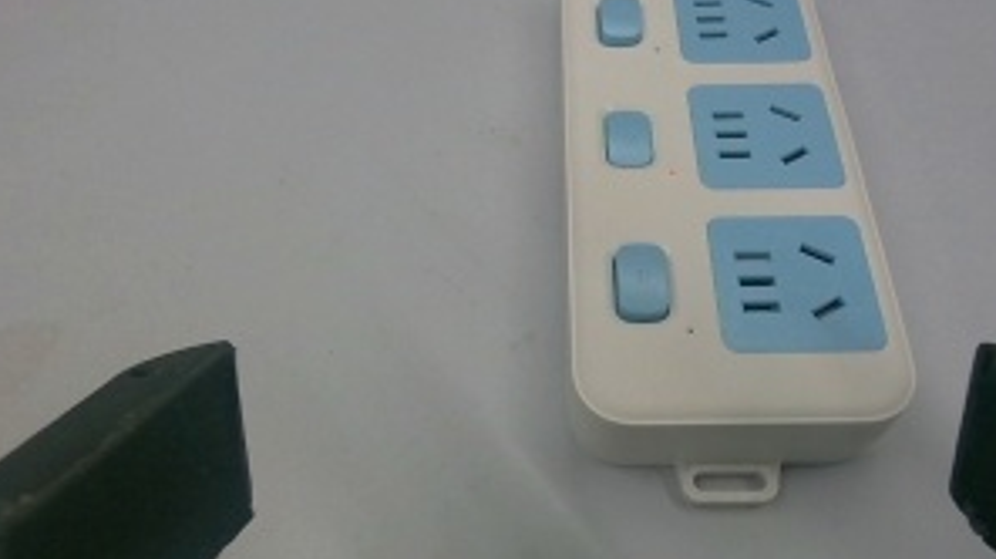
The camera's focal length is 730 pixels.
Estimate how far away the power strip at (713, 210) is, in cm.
16.6
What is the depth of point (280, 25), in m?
0.25
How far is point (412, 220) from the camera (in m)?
0.20
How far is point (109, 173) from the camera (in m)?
0.22
